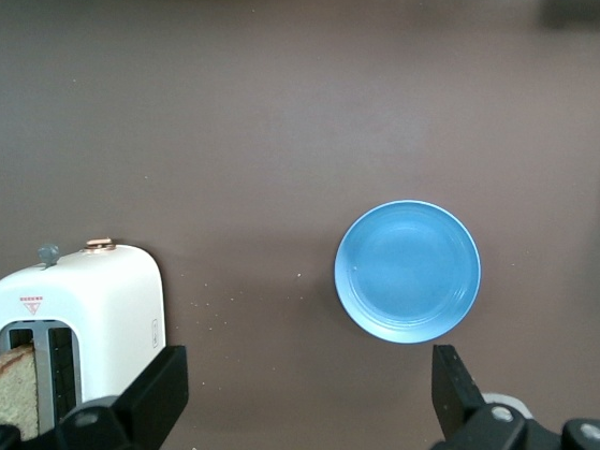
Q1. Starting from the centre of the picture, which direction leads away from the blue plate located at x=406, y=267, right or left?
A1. left

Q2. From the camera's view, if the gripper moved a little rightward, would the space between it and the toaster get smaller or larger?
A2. larger

